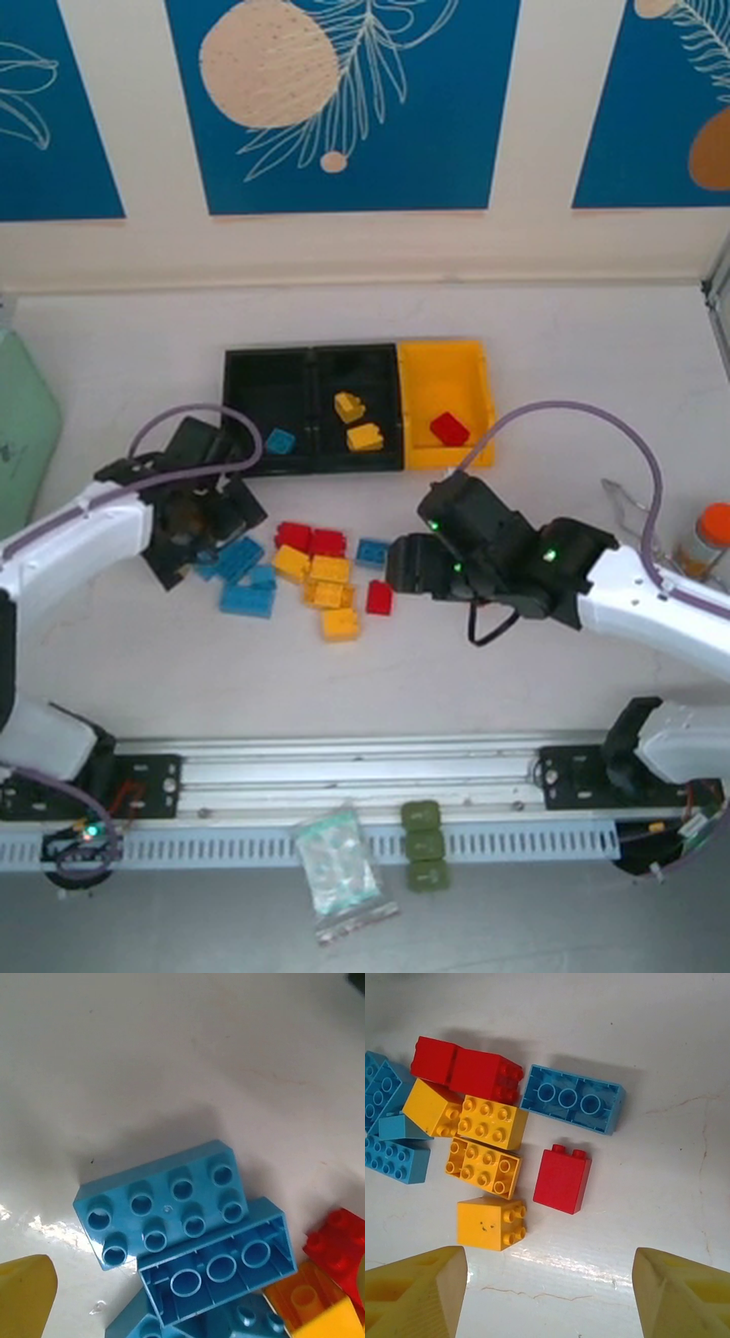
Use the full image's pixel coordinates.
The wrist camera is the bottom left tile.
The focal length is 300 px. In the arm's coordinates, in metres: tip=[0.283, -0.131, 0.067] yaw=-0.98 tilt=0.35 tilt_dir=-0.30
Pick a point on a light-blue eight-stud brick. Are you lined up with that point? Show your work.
Light-blue eight-stud brick: pixel (166, 1208)
Spot straight below the gripper: (186, 1231)
Offset right in the picture: about -0.007 m
Offset up in the picture: about 0.009 m
Picture right, in the arm's axes = (cos(yaw), sin(yaw)) = (cos(-0.98), sin(-0.98)) = (0.557, -0.830)
Picture up, in the arm's axes = (-sin(yaw), cos(yaw)) = (0.830, 0.557)
Move = offset right * picture right + offset up * picture up = -0.007 * (0.557, -0.830) + 0.009 * (0.830, 0.557) = (0.004, 0.011) m
Goal = tip + move = (0.283, -0.131) + (0.004, 0.011) = (0.287, -0.120) m
Length of the move = sqrt(0.004^2 + 0.011^2) = 0.012 m
Lined up (within 0.02 m)? 0.012 < 0.02, so yes
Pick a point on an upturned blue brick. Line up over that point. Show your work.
Upturned blue brick: pixel (219, 1262)
Spot straight below the gripper: (186, 1231)
Offset right in the picture: about 0.015 m
Offset up in the picture: about -0.019 m
Picture right, in the arm's axes = (cos(yaw), sin(yaw)) = (cos(-0.98), sin(-0.98)) = (0.557, -0.830)
Picture up, in the arm's axes = (-sin(yaw), cos(yaw)) = (0.830, 0.557)
Move = offset right * picture right + offset up * picture up = 0.015 * (0.557, -0.830) + (-0.019) * (0.830, 0.557) = (-0.007, -0.023) m
Goal = tip + move = (0.283, -0.131) + (-0.007, -0.023) = (0.276, -0.154) m
Length of the move = sqrt((-0.007)^2 + (-0.023)^2) = 0.024 m
Lined up before the move (within 0.02 m)? 0.024 >= 0.02, so no
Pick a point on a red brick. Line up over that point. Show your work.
Red brick: pixel (350, 1242)
Spot straight below the gripper: (186, 1231)
Offset right in the picture: about 0.078 m
Offset up in the picture: about -0.017 m
Picture right, in the arm's axes = (cos(yaw), sin(yaw)) = (cos(-0.98), sin(-0.98)) = (0.557, -0.830)
Picture up, in the arm's axes = (-sin(yaw), cos(yaw)) = (0.830, 0.557)
Move = offset right * picture right + offset up * picture up = 0.078 * (0.557, -0.830) + (-0.017) * (0.830, 0.557) = (0.029, -0.074) m
Goal = tip + move = (0.283, -0.131) + (0.029, -0.074) = (0.312, -0.205) m
Length of the move = sqrt(0.029^2 + (-0.074)^2) = 0.079 m
Lined up before the move (within 0.02 m)? 0.079 >= 0.02, so no
